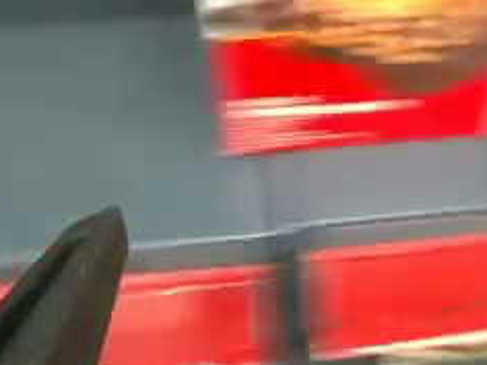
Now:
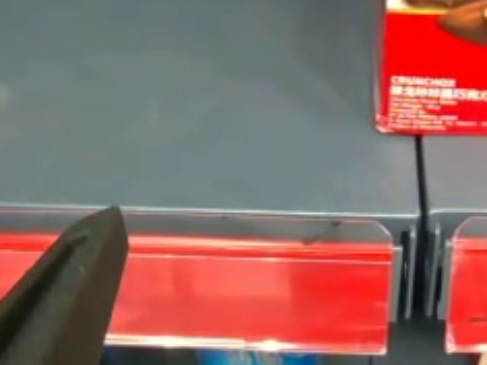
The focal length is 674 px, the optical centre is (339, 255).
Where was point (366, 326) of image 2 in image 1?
[245, 346]
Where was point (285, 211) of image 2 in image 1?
[139, 245]
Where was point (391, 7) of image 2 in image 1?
[214, 37]
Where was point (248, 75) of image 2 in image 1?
[93, 112]
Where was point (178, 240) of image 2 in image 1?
hidden
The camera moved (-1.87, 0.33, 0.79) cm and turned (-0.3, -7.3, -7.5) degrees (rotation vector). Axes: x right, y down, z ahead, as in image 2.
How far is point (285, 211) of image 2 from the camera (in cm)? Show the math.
Match in image 1: (139, 245)
Lens distortion: small
With the camera's turn undone = (139, 245) rotated by (0.3, 7.3, 7.5) degrees = (232, 222)
Disparity in x = 232 - 285 = -53 px
Pixels from centre = 232 - 339 = -107 px
Depth = (focal length × move right - pixels from centre × move ahead) / disparity = (674 × (-1.87) - (-107) × 0.79) / (-53) = (-1260.38 - (-84.53)) / (-53) = -1175.85 / (-53) = 22.2 cm
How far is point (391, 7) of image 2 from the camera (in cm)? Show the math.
Match in image 1: (214, 37)
Lens distortion: small
With the camera's turn undone = (214, 37) rotated by (0.3, 7.3, 7.5) degrees = (330, 27)
Disparity in x = 330 - 391 = -61 px
Pixels from centre = 330 - 339 = -9 px
Depth = (focal length × move right - pixels from centre × move ahead) / disparity = (674 × (-1.87) - (-9) × 0.79) / (-61) = (-1260.38 - (-7.11)) / (-61) = -1253.27 / (-61) = 20.5 cm
